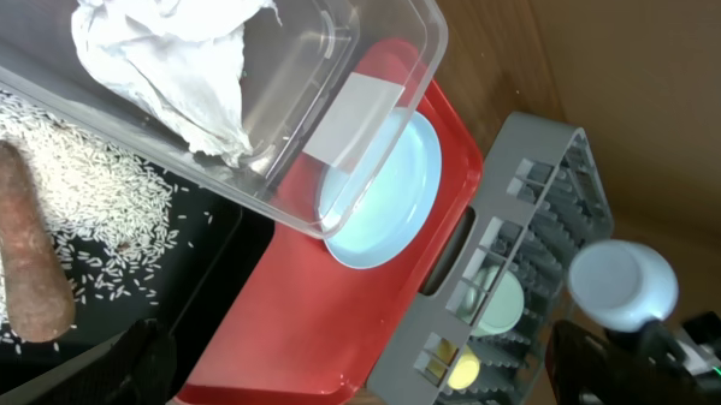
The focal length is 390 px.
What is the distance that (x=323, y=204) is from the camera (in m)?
0.288

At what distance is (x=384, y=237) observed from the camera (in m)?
0.480

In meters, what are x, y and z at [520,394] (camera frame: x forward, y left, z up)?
(0.848, -0.350, -0.422)

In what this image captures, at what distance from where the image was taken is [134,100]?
0.789 ft

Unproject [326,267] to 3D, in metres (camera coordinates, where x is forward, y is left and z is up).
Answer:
(0.436, 0.038, -0.072)

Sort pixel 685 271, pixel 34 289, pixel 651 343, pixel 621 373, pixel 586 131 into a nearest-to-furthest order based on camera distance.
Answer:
1. pixel 621 373
2. pixel 34 289
3. pixel 651 343
4. pixel 586 131
5. pixel 685 271

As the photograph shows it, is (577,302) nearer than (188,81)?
No

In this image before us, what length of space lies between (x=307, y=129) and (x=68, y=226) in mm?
186

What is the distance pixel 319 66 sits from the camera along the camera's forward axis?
1.114ft

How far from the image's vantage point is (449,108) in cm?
46.6

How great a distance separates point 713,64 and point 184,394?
2.306 feet

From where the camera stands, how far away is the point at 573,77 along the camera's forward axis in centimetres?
63.3

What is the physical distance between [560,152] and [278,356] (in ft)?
1.477

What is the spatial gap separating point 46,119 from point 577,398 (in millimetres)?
289

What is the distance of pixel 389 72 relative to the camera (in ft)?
1.008

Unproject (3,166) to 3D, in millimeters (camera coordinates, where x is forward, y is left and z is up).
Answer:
(217, 201, 20)

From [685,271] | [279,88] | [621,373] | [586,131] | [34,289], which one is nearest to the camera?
[621,373]

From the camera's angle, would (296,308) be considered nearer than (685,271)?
Yes

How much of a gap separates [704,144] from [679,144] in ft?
0.112

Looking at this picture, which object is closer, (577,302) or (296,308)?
(296,308)

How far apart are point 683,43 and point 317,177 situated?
1.621 ft

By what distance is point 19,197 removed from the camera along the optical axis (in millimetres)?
224

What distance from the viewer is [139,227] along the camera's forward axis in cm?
28.5
